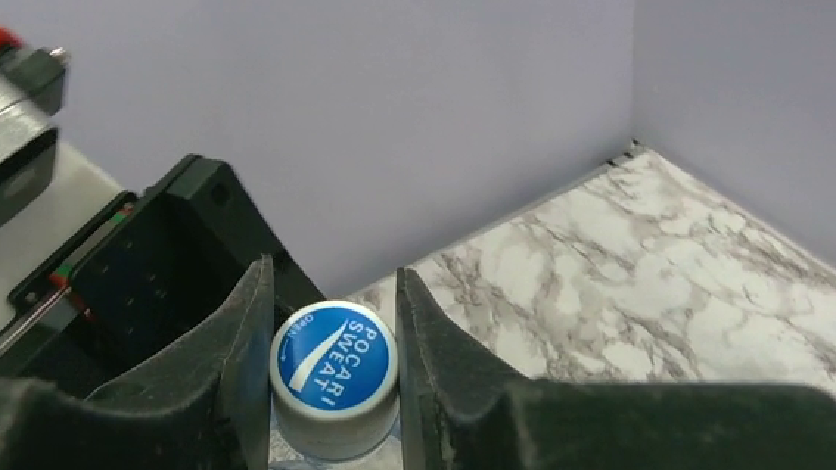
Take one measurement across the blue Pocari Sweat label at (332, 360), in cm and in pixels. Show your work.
Actual span ≈ 2.1 cm
Edges: (310, 405), (356, 313)
Span in pixels = √((356 - 310)² + (405 - 313)²) = 103 px
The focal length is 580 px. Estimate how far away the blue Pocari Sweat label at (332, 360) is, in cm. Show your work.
Distance from the camera = focal length × actual span / span in pixels = 580 × 2.1 / 103 = 11.8 cm
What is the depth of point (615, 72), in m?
0.823
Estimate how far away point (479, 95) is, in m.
0.752
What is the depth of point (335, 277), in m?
0.839
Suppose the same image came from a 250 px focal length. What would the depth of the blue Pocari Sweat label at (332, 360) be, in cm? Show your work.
Distance from the camera = focal length × actual span / span in pixels = 250 × 2.1 / 103 = 5.1 cm
